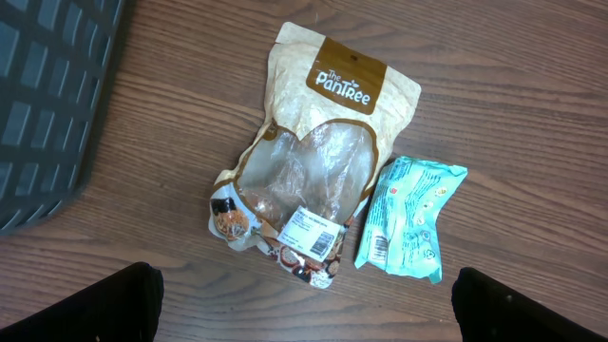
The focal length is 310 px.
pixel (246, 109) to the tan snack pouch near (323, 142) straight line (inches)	3.4
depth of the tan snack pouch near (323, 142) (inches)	11.0
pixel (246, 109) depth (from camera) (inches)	12.1
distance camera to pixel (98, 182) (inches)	11.6
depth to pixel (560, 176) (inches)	13.1
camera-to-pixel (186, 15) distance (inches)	11.9
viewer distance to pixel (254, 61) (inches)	12.1
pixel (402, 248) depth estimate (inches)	11.3
